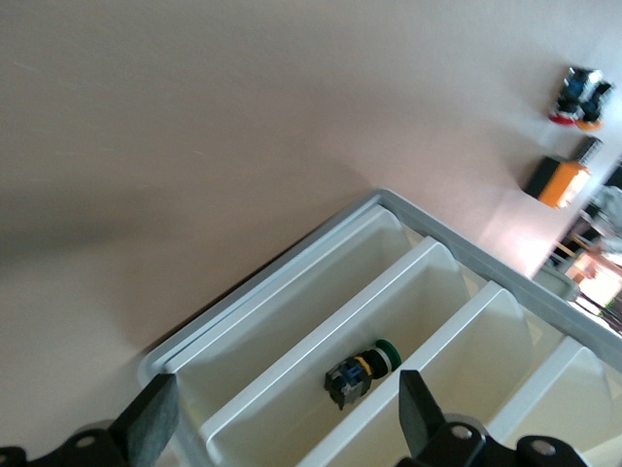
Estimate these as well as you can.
Input: Which is further off, the spot at (259, 408) or the spot at (496, 124)?
Output: the spot at (496, 124)
Input: How far does the camera sit from the spot at (376, 47)?
Output: 288 millimetres
Input: What is the depth value of the spot at (457, 176)?
Output: 502 millimetres
Input: Quick one: depth of the spot at (359, 344)?
Output: 365 millimetres
Input: How far is the spot at (496, 124) from the spot at (455, 47)?
Output: 177 millimetres
Input: In three-dimensional space, how far apart are the spot at (259, 408) and the spot at (376, 47)?
Output: 295 millimetres
Input: Where along the depth axis is the spot at (455, 47), counting from the camera?
Output: 346 millimetres
